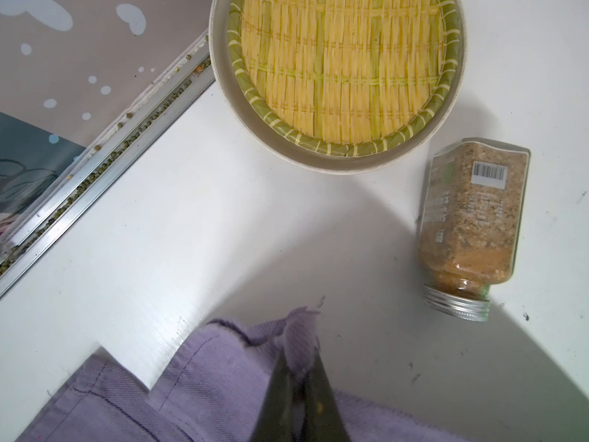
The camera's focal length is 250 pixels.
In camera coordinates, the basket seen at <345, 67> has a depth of 8 inches.
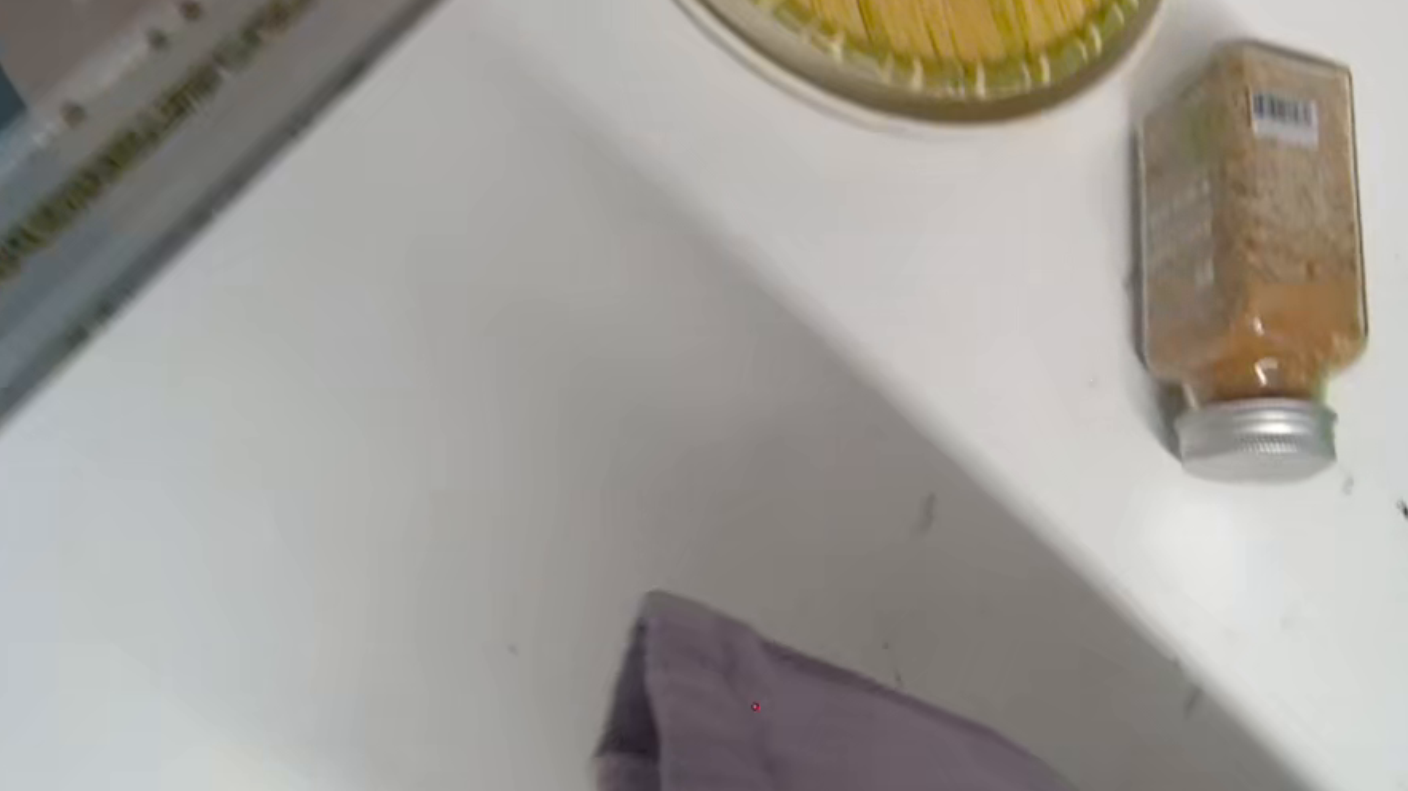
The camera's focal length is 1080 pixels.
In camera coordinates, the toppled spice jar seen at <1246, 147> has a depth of 12 inches.
